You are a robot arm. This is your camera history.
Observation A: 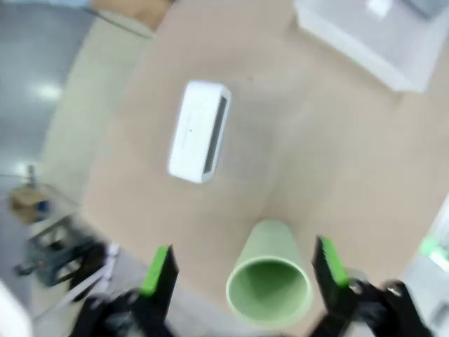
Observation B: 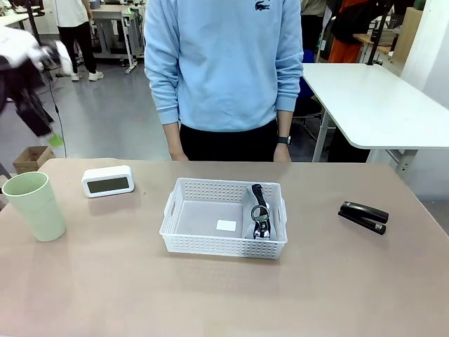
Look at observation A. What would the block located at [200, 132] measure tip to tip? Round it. 13 cm
